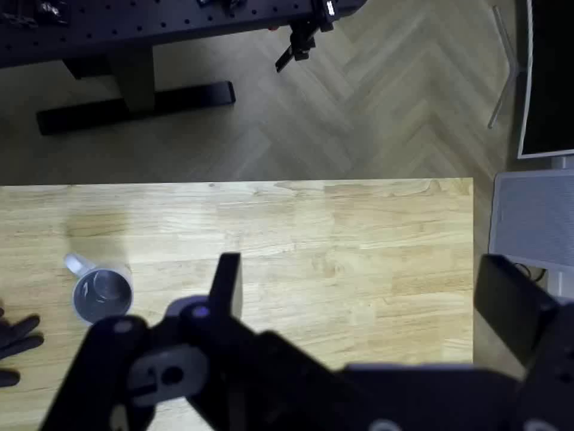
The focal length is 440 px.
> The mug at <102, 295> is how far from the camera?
about 72 cm
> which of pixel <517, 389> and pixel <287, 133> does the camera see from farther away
pixel <287, 133>
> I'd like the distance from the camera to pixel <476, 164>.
about 178 cm
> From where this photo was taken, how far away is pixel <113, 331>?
about 10 cm
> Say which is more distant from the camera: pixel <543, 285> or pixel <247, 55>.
pixel <543, 285>
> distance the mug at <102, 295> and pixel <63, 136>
about 83 cm
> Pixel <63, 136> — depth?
about 135 cm
